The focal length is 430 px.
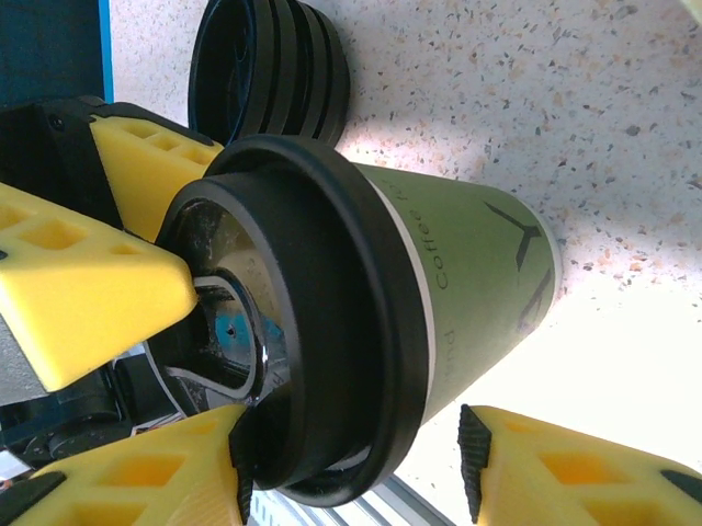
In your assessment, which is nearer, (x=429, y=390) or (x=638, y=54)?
(x=429, y=390)

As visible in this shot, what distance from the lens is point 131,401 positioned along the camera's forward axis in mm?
361

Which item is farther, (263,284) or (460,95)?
(460,95)

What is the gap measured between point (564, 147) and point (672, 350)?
76 mm

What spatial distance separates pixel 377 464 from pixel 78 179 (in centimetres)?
14.1

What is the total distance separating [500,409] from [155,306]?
0.080 m

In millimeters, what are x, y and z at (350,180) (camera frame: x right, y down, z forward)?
(0, -17, 83)

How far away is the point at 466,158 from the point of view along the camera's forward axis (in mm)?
181

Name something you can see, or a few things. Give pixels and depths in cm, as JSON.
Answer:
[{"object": "lid", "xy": [318, 318], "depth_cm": 7.3}]

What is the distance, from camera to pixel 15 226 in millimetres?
93

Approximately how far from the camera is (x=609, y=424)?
15.3 cm

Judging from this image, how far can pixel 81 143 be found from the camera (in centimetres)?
14.2

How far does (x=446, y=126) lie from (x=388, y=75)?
0.143 feet

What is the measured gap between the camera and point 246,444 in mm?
86

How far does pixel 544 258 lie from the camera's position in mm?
144

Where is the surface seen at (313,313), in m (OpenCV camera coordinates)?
(-0.007, 0.008, 0.073)

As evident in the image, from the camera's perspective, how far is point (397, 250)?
0.264 feet

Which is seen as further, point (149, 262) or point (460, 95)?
point (460, 95)
